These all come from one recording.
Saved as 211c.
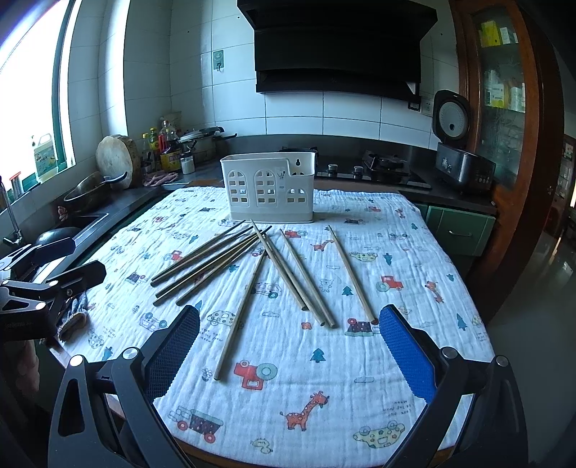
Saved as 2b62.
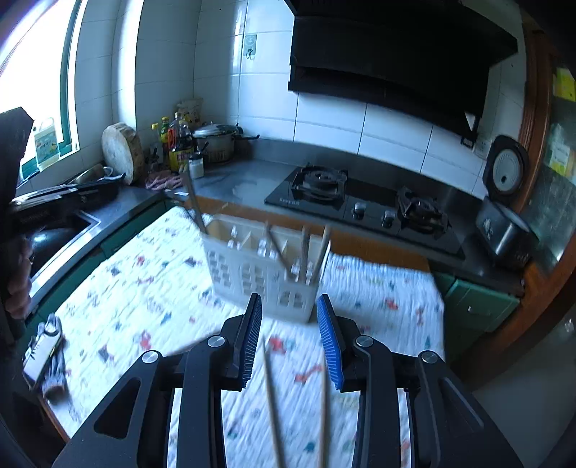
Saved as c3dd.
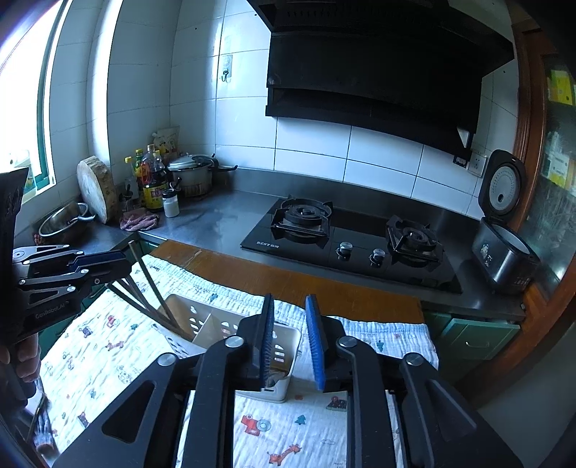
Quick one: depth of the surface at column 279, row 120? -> ~88.3cm
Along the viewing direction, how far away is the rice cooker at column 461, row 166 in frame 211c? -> ~70.4cm
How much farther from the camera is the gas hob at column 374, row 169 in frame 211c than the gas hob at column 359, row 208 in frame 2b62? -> 18.6cm
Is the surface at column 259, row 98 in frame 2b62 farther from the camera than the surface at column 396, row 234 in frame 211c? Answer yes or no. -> yes
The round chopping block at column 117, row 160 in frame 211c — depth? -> ~77.7cm
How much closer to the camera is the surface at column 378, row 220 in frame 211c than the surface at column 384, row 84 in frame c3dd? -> 12.0cm
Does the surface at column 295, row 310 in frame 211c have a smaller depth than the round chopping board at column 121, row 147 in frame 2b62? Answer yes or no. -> yes
